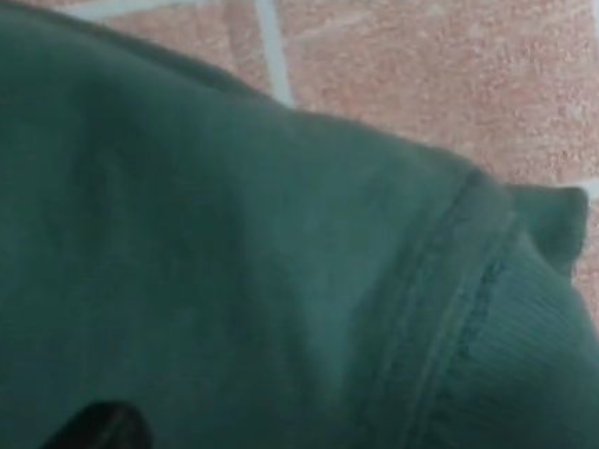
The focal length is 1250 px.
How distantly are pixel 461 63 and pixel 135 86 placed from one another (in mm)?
48

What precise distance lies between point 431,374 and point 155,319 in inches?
1.53

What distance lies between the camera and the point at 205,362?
17.7 centimetres

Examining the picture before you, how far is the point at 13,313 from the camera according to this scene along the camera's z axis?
0.179 meters

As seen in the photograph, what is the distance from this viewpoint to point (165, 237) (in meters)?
0.175

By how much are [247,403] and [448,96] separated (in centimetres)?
5.3

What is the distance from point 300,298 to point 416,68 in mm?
39

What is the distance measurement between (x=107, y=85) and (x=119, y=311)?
0.031 m

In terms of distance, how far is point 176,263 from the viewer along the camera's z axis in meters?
0.175

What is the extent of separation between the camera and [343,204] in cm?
17.5

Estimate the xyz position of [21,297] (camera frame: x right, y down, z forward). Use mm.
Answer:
(-38, 10, 178)

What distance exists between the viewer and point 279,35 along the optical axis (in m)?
0.183

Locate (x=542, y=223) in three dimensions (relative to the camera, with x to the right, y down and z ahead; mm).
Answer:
(36, 0, 183)

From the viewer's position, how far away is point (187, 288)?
17.6cm

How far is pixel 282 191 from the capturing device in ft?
0.569

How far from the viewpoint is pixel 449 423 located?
0.563 feet

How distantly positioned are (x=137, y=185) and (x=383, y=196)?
3.4 cm

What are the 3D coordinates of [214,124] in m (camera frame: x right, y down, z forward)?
(-0.012, -0.014, 0.173)
